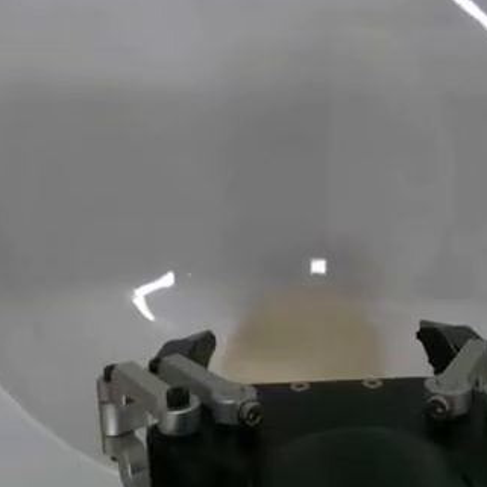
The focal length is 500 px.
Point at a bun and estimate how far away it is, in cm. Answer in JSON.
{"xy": [311, 331], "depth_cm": 26.4}
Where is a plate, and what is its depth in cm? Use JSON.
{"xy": [226, 131], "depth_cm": 25.0}
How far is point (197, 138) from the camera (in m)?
0.248
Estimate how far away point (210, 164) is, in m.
0.250
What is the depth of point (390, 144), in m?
0.265
